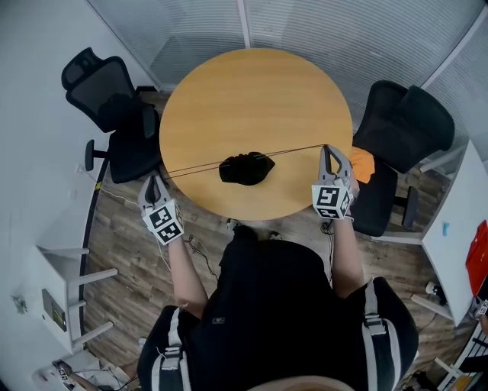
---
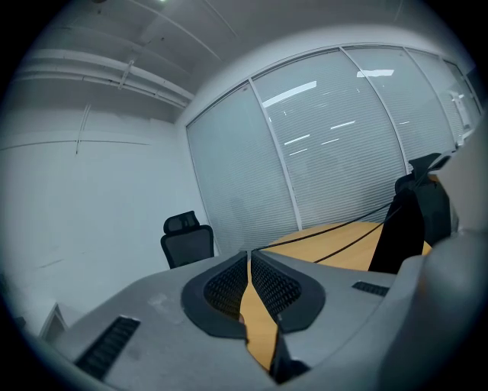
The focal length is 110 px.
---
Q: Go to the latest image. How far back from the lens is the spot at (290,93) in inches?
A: 32.1 in
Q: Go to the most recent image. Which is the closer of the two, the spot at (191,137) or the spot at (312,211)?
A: The spot at (312,211)
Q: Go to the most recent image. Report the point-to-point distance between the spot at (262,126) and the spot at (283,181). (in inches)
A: 22.0 in
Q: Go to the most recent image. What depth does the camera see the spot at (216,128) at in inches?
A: 47.8 in
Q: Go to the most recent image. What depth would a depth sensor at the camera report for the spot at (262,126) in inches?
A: 38.9 in
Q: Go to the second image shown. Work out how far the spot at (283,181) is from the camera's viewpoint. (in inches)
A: 38.3 in
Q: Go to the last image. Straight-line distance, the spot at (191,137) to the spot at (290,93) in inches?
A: 51.3 in
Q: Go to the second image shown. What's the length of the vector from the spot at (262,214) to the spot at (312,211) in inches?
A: 18.4 in
